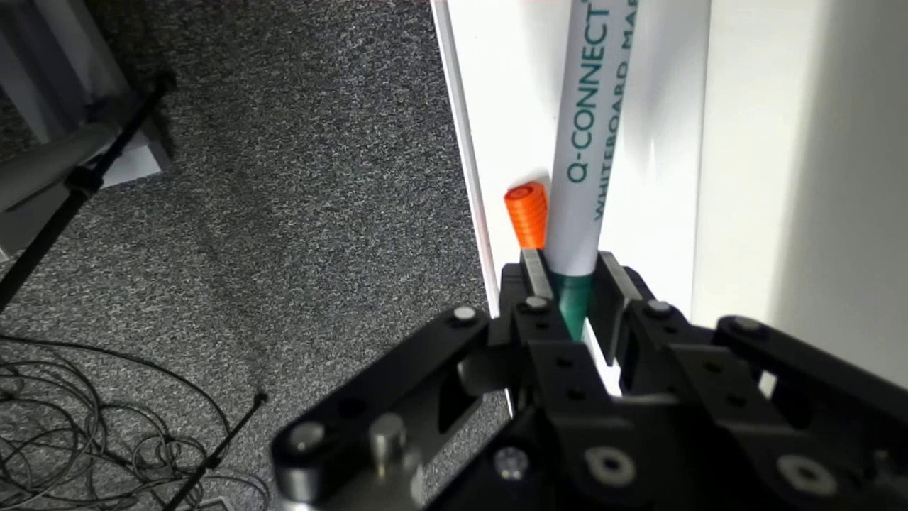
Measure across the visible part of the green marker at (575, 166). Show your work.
True span ≈ 1.7 cm
Opposite edges: (553, 163), (610, 171)
Span in the image = √((610 - 553)² + (171 - 163)²) = 58 px
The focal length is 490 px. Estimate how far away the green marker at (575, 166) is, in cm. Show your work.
Distance = focal length · true span / span in the image = 490 · 1.7 / 58 = 14.4 cm
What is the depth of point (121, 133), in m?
0.67
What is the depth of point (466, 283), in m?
1.03
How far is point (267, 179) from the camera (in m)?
0.86
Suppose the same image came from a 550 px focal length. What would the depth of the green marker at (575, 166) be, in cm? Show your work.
Distance = focal length · true span / span in the image = 550 · 1.7 / 58 = 16.1 cm
